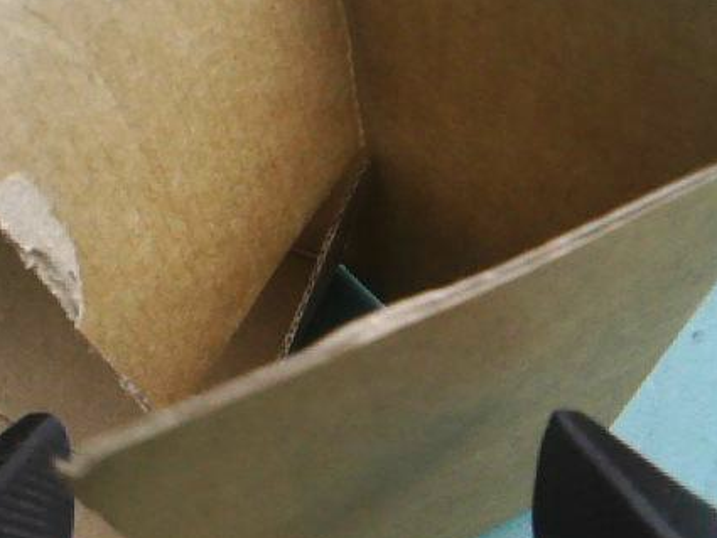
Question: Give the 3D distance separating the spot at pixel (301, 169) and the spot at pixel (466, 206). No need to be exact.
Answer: Straight line: 44 mm.

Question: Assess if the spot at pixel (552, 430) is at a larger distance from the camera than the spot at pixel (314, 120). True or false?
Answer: false

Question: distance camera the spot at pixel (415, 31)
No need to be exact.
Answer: Around 175 mm.

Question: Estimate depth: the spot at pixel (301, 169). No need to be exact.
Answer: Roughly 189 mm from the viewpoint.

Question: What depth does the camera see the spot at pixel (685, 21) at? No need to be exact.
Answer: 127 mm, roughly.

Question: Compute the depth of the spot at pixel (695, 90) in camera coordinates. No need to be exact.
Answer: Its depth is about 133 mm.

